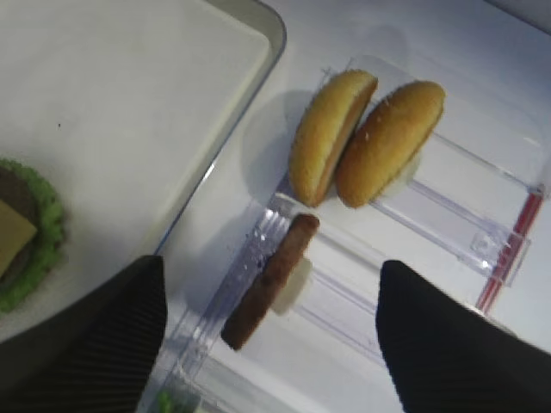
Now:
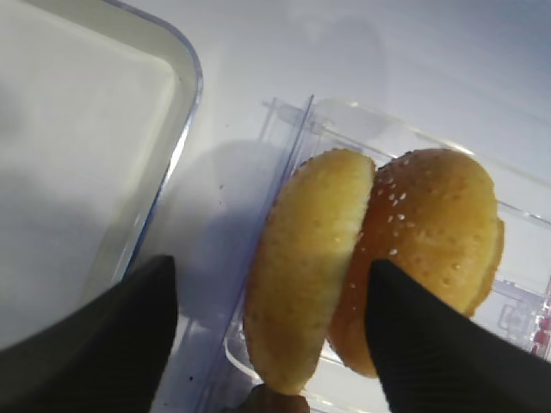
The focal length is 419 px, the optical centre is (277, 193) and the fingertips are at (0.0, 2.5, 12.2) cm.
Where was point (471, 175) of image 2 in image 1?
[431, 85]
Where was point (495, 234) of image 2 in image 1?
[436, 112]
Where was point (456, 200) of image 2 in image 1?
[418, 93]
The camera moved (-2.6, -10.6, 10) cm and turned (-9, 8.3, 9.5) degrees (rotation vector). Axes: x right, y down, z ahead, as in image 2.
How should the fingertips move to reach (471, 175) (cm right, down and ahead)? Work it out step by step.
Same point in image 1: (431, 85)
Lens distortion: small
Without the rotation = (431, 85) rotated by (9, -8.3, -9.5) degrees = (347, -3)
Parallax in y = -3 − 175 = -178 px
Pixels from centre = -3 − 193 = -196 px
Depth = (focal length × move down − pixels from centre × move ahead) / parallax = (419 × (-10.6) − (-196) × 10) / (-178) = (-4441.4 − (-1960)) / (-178) = -2481.4 / (-178) = 13.9 cm
Right of the camera = (x − centre x) × depth / focal length = (471 − 277) × 13.9 / 419 = 6.4 cm
Down from the camera = (y − centre y) × depth / focal length = (175 − 193) × 13.9 / 419 = -0.6 cm
From the fingertips = (right, down, depth) − fingertips = (6.4, -0.6, 13.9) − (0.0, 2.5, 12.2) = (6.4, -3.1, 1.7) cm
Would the fingertips close on that exact spot? no
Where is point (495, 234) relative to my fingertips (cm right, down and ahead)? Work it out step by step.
Same point in image 1: (436, 112)
Lens distortion: small
Without the rotation = (436, 112) rotated by (9, -8.3, -9.5) degrees = (355, 25)
Parallax in y = 25 − 234 = -209 px
Pixels from centre = 25 − 193 = -168 px
Depth = (focal length × move down − pixels from centre × move ahead) / parallax = (419 × (-10.6) − (-168) × 10) / (-209) = (-4441.4 − (-1680)) / (-209) = -2761.4 / (-209) = 13.2 cm
Right of the camera = (x − centre x) × depth / focal length = (495 − 277) × 13.2 / 419 = 6.9 cm
Down from the camera = (y − centre y) × depth / focal length = (234 − 193) × 13.2 / 419 = 1.3 cm
From the fingertips = (right, down, depth) − fingertips = (6.9, 1.3, 13.2) − (0.0, 2.5, 12.2) = (6.9, -1.2, 1.0) cm
Would the fingertips close on that exact spot? no
